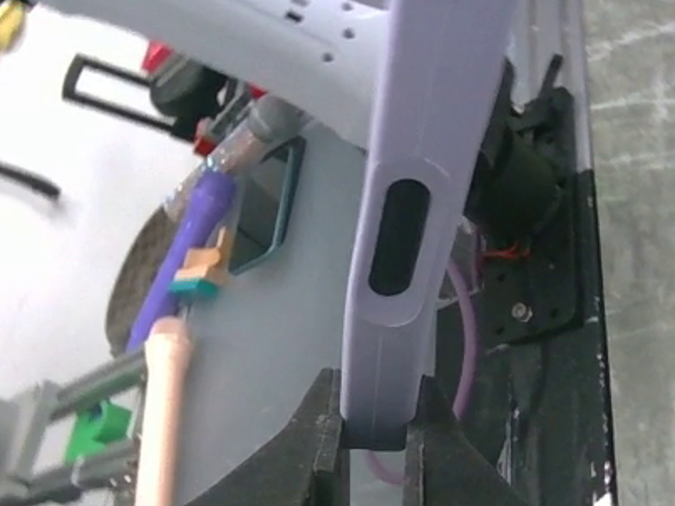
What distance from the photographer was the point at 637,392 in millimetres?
373

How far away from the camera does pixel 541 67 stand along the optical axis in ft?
1.863

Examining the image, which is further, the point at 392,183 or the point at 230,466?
the point at 230,466

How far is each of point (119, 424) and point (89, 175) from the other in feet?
6.885

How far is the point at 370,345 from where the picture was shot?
0.110 metres

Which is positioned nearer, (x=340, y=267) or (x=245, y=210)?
(x=340, y=267)

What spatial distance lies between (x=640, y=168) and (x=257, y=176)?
18.92 inches

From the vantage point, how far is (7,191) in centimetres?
261.8

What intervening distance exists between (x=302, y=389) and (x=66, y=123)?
2.456 metres

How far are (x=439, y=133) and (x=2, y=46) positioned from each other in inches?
118.62

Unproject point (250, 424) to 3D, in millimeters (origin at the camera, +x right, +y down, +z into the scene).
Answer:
(-75, 151, 640)

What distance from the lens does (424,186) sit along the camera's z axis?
9.4cm

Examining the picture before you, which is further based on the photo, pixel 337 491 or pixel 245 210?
pixel 245 210

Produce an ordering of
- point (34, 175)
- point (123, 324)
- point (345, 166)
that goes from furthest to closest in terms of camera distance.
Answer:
point (34, 175) > point (123, 324) > point (345, 166)

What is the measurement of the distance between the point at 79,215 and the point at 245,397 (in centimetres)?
221.2

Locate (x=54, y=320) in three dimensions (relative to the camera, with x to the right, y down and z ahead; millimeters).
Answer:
(-942, 233, 2534)

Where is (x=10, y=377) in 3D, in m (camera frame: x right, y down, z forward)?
(-1.034, 0.403, 2.407)

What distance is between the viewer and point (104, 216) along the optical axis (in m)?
2.736

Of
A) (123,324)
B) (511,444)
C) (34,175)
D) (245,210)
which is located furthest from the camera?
(34,175)

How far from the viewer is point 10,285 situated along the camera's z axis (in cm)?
250.9

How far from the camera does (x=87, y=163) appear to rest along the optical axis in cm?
277.7

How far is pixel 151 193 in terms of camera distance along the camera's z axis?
9.181 feet

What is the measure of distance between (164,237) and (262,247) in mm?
730
